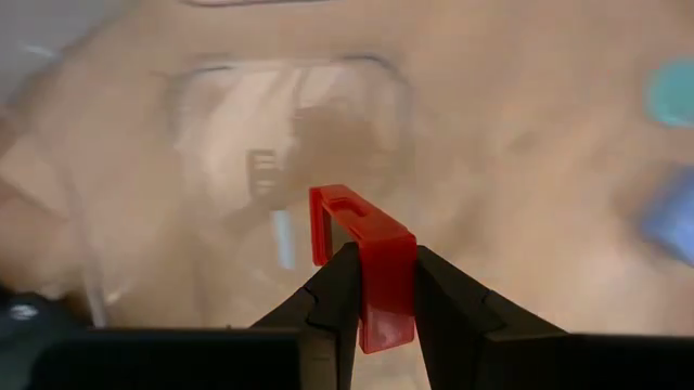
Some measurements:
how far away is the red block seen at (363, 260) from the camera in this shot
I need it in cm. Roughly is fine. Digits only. 9
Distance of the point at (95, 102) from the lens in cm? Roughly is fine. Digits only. 20
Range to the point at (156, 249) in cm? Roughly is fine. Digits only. 22
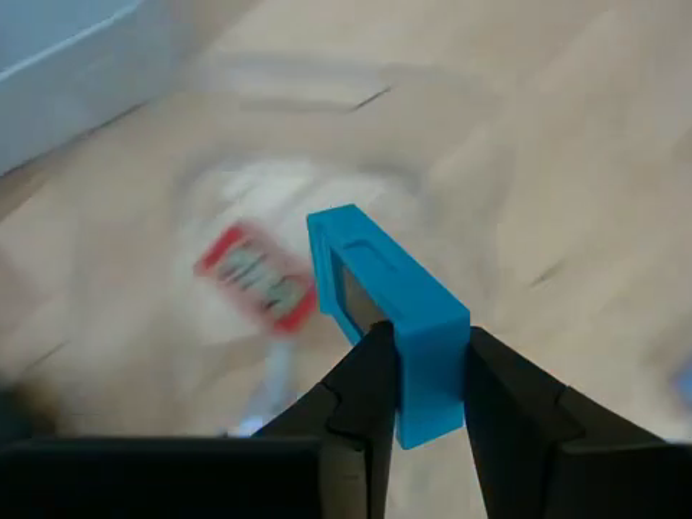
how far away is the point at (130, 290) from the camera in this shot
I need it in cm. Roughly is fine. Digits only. 28
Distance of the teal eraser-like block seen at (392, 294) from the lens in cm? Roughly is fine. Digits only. 10
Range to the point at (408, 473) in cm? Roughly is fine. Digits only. 28
